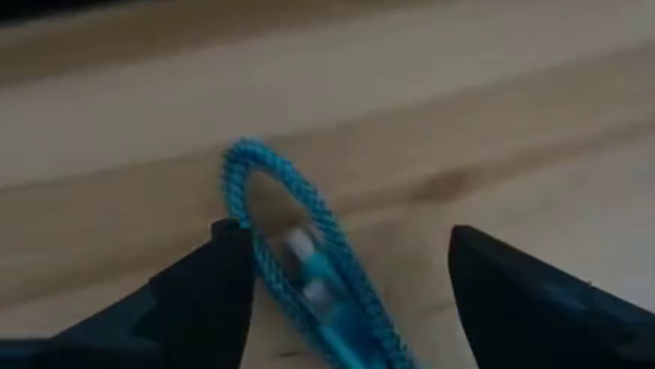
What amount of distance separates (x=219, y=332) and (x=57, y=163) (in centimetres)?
7.5

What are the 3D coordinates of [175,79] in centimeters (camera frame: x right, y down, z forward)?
(-4.2, -2.9, 13.2)

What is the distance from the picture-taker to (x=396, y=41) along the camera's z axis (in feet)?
0.47

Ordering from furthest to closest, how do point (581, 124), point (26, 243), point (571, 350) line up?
point (581, 124)
point (26, 243)
point (571, 350)

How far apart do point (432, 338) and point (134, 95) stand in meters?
0.10

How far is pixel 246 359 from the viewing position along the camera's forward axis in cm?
12.5

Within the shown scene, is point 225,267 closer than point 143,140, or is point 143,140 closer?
point 225,267

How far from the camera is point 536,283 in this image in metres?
0.08

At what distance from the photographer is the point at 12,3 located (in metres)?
0.13

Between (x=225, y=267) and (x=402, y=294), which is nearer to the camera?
(x=225, y=267)

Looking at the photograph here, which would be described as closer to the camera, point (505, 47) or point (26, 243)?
point (26, 243)

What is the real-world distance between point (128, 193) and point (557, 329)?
10.3cm

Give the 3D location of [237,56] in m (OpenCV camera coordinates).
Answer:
(-0.026, -0.036, 0.136)

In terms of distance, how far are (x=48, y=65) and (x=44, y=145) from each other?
2.2 cm

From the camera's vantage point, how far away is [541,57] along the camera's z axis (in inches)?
5.90

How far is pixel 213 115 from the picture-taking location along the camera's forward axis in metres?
0.13

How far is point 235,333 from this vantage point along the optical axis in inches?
3.58

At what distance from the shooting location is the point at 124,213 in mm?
125

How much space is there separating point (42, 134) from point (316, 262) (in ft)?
0.26

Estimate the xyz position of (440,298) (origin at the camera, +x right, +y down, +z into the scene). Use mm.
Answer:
(31, 31, 134)

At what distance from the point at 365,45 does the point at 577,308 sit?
0.10 meters

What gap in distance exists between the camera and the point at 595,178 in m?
0.15

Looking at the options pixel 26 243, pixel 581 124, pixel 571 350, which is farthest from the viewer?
pixel 581 124
